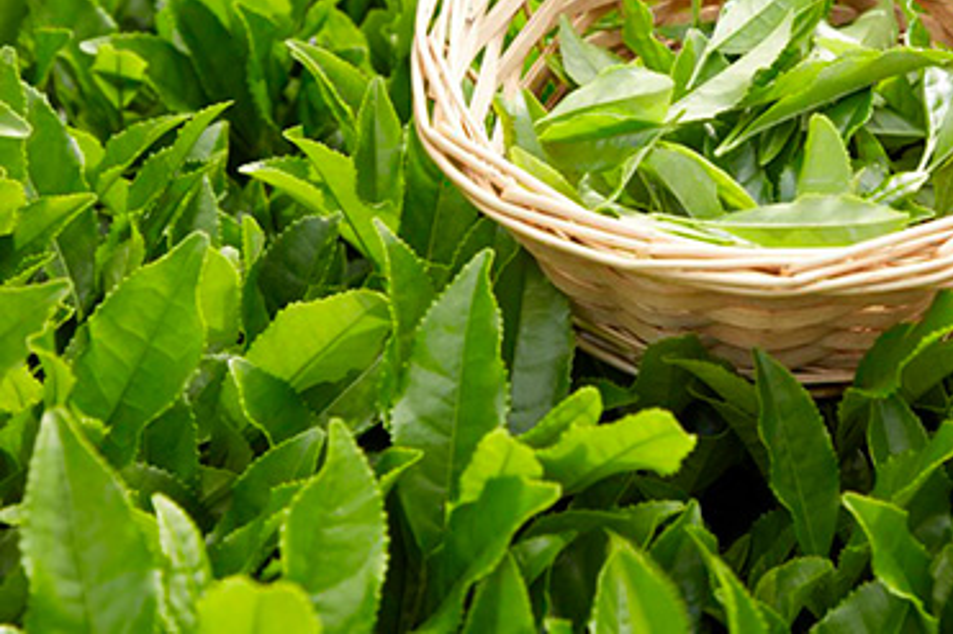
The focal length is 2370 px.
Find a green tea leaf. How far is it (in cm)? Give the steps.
Location: (450, 396)
Edges: (422, 548), (479, 255)
Size in pixels = √((479 - 422)² + (548 - 255)²) = 298 px
Actual size ≈ 7.6 cm
Distance from the camera = focal length × actual size / size in pixels = 2370 × 7.6 / 298 = 60.4 cm
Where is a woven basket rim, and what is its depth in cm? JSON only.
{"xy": [787, 263], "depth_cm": 59.1}
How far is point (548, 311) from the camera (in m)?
0.65
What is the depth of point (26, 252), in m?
0.67
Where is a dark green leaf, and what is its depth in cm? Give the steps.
Location: (797, 455)
Edges: (764, 352), (825, 555)
Size in pixels = √((825 - 764)² + (555 - 352)²) = 212 px
Actual size ≈ 5.7 cm
Distance from the camera = focal length × actual size / size in pixels = 2370 × 5.7 / 212 = 63.7 cm
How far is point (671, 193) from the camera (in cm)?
68.5
